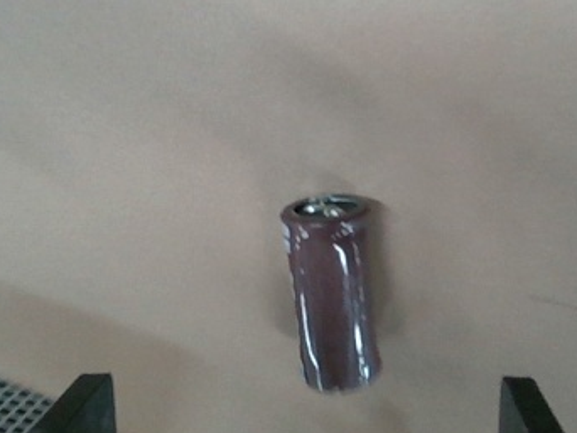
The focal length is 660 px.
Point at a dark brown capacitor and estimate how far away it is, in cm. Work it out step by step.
Position in the image: (334, 294)
Endpoints: (328, 194), (331, 391)
Size in the image = √((331 − 328)² + (391 − 194)²) = 197 px
Actual size ≈ 6.6 cm
Depth = focal length × actual size ÷ size in the image = 660 × 6.6 ÷ 197 = 22.1 cm
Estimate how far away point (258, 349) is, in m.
0.252
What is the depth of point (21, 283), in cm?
26.2
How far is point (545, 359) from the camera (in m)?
0.233
